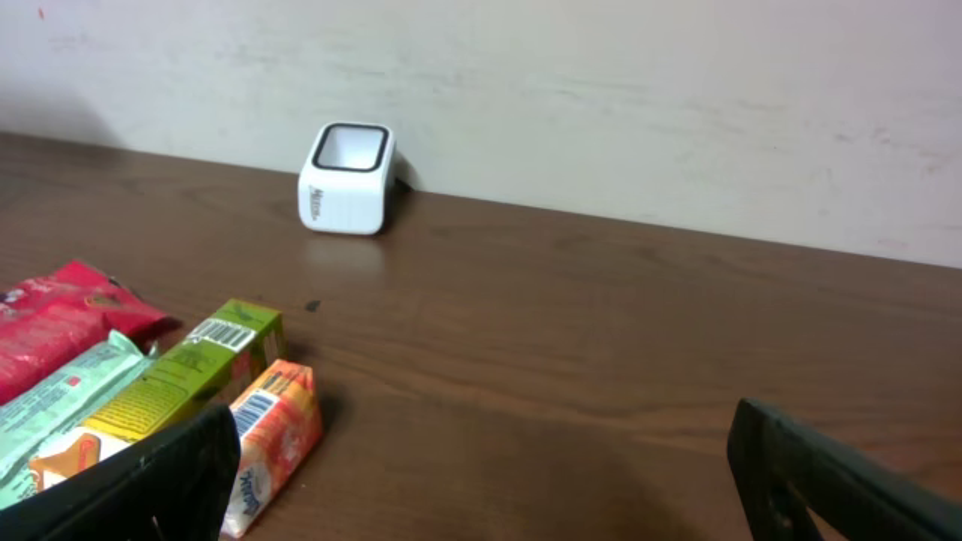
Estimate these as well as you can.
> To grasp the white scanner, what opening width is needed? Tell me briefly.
Just about 3.6 inches.
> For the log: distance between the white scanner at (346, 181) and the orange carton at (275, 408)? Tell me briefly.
11.5 inches or so.
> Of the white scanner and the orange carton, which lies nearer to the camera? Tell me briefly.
The orange carton is nearer.
